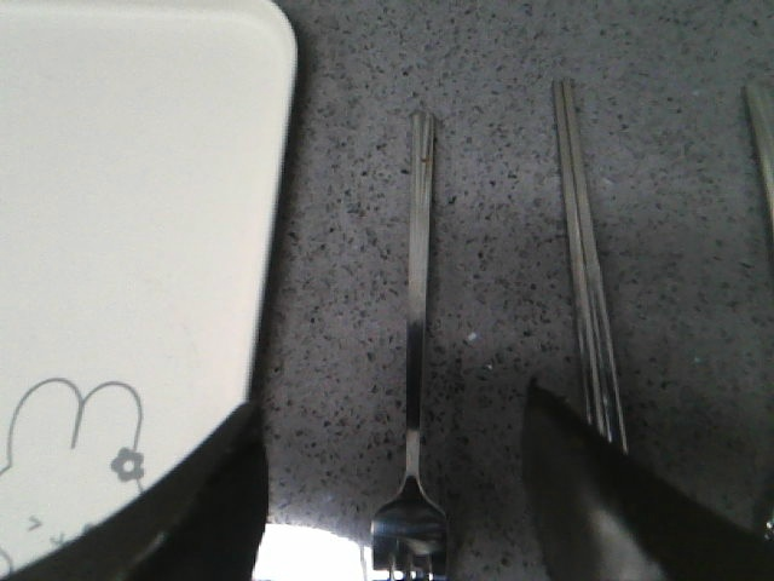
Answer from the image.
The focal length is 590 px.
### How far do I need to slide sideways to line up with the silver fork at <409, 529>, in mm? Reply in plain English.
Maybe 5 millimetres to the right.

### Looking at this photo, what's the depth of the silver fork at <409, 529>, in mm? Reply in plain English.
Approximately 188 millimetres.

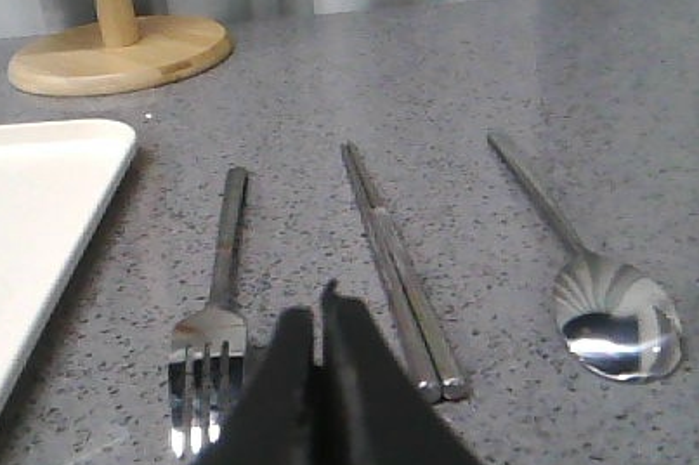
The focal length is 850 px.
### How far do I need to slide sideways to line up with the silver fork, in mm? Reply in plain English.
Maybe 35 millimetres to the left.

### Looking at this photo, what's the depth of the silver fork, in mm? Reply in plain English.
Approximately 264 millimetres.

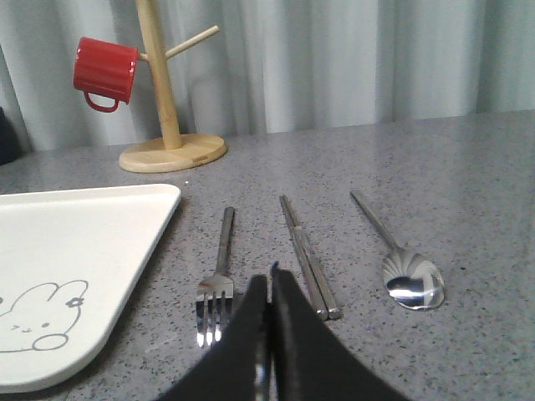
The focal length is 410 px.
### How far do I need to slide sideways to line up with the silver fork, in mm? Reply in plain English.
Maybe 35 millimetres to the left.

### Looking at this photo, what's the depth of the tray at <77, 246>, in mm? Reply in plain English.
Approximately 356 millimetres.

